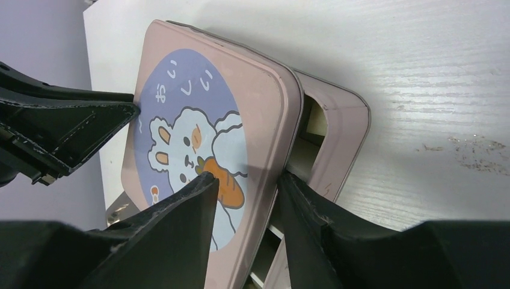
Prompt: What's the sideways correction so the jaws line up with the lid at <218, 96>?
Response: Left 1.9 centimetres

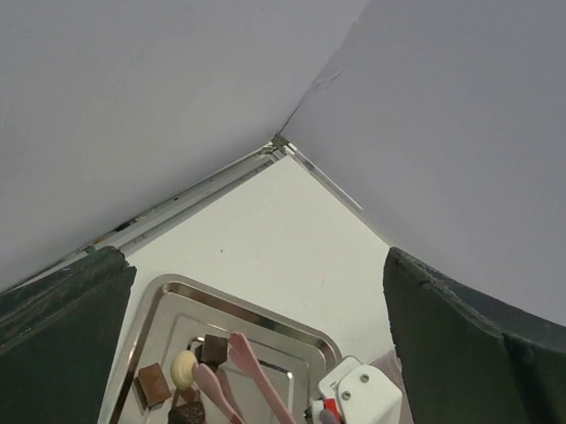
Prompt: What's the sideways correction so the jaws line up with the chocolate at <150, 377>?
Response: Left 10.7 centimetres

